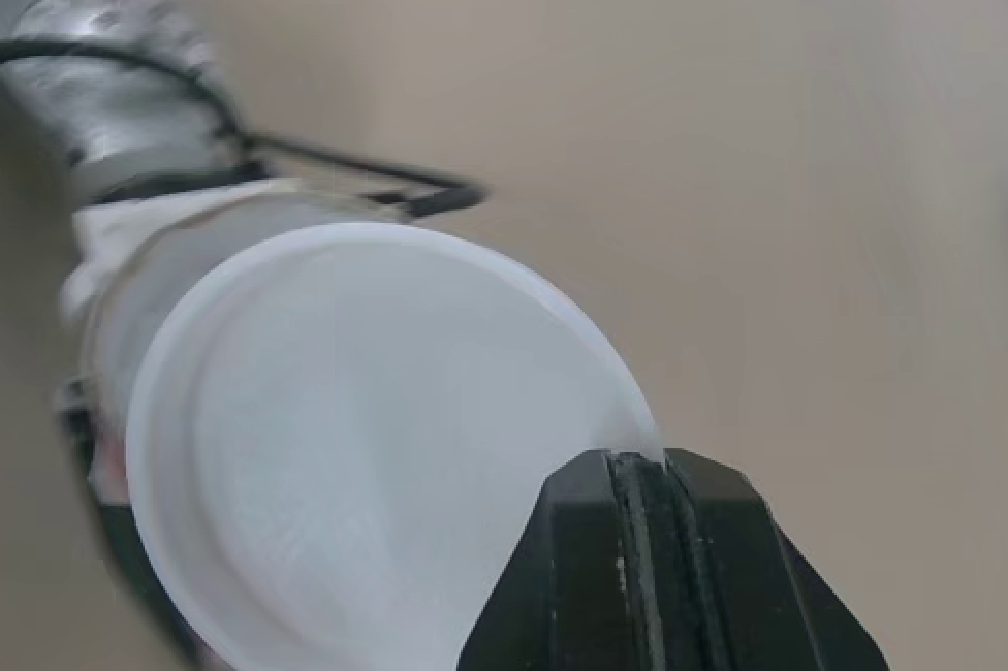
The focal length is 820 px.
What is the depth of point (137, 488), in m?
0.105
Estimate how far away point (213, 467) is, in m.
0.113
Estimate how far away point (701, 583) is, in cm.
6.7
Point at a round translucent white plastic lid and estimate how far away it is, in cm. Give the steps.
Location: (356, 405)
Opposite edges: (211, 645), (512, 261)
Size in pixels = √((512 - 211)² + (645 - 261)²) = 488 px
Actual size ≈ 6.6 cm
Distance from the camera = focal length × actual size / size in pixels = 820 × 6.6 / 488 = 11.1 cm
